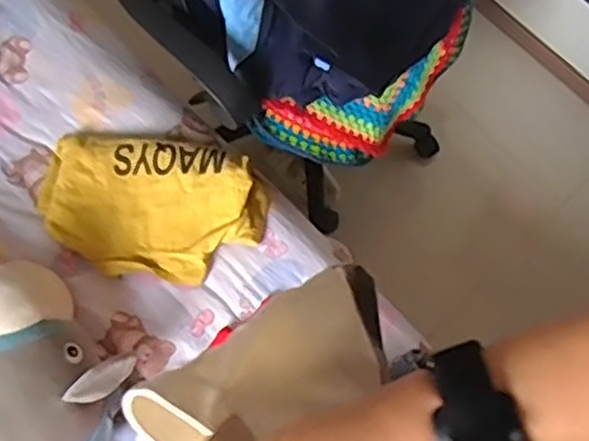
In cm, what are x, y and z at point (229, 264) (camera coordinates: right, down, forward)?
(-11.1, 7.8, 127.5)

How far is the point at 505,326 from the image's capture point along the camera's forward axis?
75.78 inches

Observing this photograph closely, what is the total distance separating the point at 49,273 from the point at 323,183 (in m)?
0.741

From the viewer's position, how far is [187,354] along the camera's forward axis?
49.16 inches

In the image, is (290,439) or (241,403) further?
(241,403)

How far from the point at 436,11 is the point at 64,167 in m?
0.709

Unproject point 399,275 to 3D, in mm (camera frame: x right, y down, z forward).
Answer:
(281, 146, 1898)

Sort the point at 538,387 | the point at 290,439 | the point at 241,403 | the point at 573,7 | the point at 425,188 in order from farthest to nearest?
the point at 425,188 > the point at 573,7 > the point at 241,403 > the point at 290,439 > the point at 538,387

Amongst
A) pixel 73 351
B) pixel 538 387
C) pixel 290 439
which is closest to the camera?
pixel 538 387

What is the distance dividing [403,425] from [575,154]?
1.592 meters

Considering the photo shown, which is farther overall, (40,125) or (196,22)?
(40,125)

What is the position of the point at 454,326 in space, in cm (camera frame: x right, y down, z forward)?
(43.4, 28.8, 192.4)

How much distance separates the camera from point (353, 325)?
0.813 meters

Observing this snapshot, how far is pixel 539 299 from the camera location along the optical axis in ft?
6.194

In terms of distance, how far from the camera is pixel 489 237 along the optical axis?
1.862 meters

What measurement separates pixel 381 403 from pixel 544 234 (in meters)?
1.619

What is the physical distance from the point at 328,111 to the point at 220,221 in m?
0.268

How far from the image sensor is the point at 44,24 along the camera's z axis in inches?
56.61

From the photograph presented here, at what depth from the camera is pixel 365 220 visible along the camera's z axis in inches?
72.41

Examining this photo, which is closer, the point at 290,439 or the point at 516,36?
the point at 290,439

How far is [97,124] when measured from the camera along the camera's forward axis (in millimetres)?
1376

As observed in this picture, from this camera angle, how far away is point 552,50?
1.785 metres

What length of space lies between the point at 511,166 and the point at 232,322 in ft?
2.871
